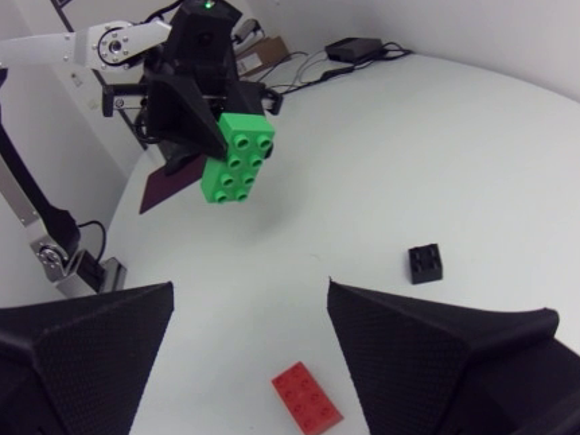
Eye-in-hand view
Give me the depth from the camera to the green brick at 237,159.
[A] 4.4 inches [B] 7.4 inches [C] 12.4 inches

B

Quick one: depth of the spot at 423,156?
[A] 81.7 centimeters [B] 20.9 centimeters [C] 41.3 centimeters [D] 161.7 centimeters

C

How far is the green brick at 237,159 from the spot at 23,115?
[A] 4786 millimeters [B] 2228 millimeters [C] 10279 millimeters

B

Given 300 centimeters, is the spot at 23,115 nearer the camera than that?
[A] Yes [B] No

A

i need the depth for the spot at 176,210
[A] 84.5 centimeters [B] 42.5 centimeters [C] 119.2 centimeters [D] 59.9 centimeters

D

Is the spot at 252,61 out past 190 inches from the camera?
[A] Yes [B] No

B

